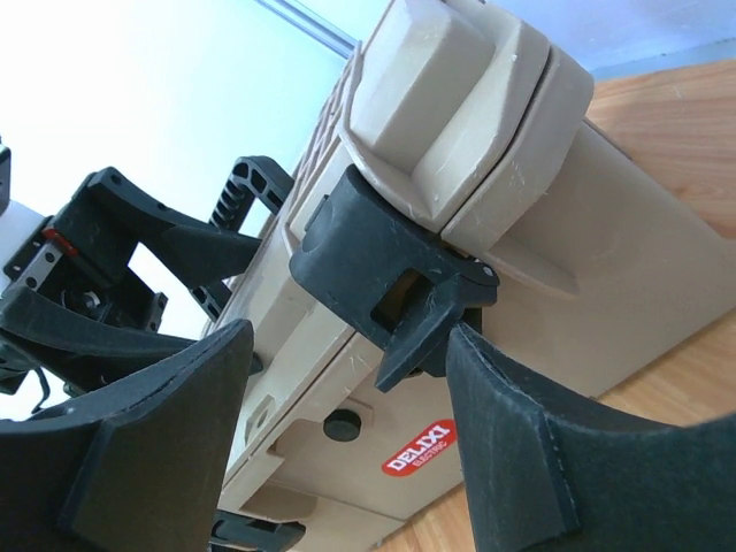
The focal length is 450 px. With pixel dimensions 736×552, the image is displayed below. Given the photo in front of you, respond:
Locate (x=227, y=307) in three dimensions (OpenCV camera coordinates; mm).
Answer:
(-99, 25, 322)

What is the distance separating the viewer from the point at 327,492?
13.27 inches

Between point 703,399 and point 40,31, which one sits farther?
point 40,31

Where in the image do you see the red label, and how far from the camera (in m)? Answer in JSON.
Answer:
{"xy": [420, 446], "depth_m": 0.312}

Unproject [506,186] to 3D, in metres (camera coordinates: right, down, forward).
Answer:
(0.050, -0.030, 0.157)

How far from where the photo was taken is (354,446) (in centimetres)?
30.3

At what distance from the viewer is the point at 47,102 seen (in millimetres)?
725

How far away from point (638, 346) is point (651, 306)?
0.030 m

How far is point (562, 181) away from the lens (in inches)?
7.59

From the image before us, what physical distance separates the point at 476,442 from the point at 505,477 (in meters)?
0.022

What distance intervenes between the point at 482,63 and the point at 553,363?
0.171 metres

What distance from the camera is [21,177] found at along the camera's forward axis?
29.25 inches

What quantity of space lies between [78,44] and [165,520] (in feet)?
2.829

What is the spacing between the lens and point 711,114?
0.981ft

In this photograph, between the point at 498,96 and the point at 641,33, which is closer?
the point at 498,96

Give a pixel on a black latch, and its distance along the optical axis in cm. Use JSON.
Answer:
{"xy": [391, 270], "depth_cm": 16.9}

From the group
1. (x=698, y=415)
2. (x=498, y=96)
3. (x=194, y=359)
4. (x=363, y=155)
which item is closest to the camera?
(x=194, y=359)

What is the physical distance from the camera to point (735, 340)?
0.229m

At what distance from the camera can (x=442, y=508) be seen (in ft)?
1.200
